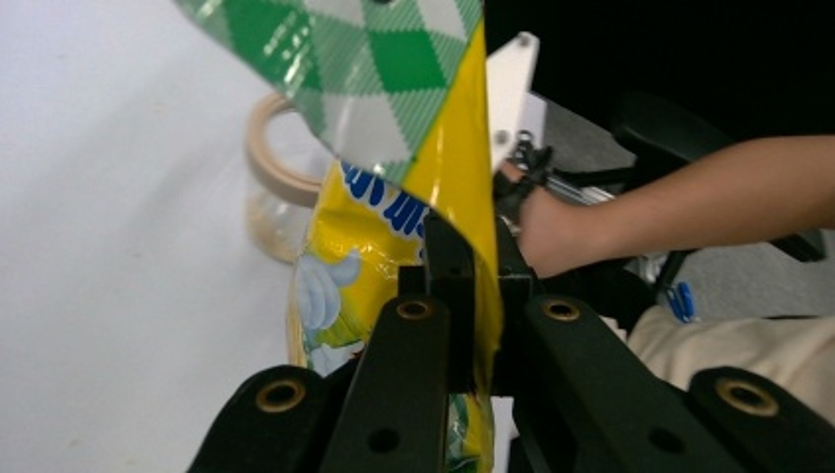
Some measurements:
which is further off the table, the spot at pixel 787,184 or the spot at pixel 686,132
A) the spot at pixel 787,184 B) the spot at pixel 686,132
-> A
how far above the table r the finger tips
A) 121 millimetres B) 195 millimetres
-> B
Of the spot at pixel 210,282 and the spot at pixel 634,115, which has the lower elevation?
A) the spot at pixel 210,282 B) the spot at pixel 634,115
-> A
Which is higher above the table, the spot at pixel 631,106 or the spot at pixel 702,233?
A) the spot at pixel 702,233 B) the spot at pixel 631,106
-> A
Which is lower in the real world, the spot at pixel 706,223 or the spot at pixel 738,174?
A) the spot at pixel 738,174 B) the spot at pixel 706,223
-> B
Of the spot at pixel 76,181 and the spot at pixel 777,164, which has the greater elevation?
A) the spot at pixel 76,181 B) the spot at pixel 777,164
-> B
